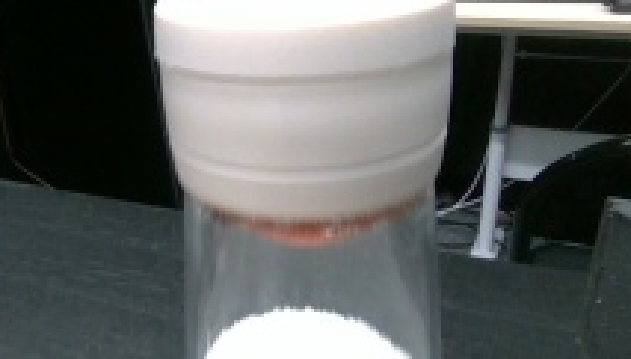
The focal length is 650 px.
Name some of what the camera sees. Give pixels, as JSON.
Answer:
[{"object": "white-capped glass shaker", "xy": [306, 259]}]

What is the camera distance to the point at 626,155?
2.099 feet

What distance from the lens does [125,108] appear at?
4.681 ft

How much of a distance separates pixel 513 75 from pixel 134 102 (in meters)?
1.060

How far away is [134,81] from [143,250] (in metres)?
1.030

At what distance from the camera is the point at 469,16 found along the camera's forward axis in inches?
58.47

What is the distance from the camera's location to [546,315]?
16.64 inches

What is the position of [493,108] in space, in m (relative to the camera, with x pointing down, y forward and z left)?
(-0.211, 2.007, -0.511)

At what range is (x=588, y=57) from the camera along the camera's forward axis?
185.2 cm

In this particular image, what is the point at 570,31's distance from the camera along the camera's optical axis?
1.392 meters

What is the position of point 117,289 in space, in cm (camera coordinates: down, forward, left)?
(7.0, 39.8, 12.7)

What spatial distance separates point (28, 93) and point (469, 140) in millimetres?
1311

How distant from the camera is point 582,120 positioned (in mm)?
1921

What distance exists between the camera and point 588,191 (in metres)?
0.686

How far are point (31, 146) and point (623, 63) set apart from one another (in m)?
1.544
